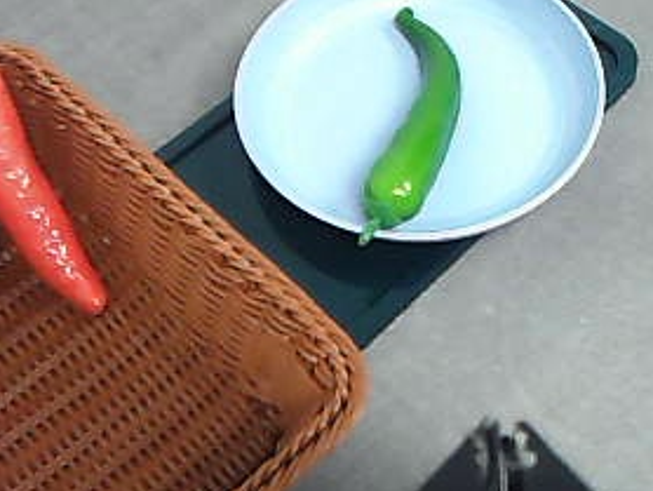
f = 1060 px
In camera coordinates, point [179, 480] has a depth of 49.5 centimeters.
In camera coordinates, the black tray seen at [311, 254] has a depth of 55.7 centimeters.
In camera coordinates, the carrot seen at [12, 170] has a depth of 54.8 centimeters.
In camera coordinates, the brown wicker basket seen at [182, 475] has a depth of 49.6 centimeters.
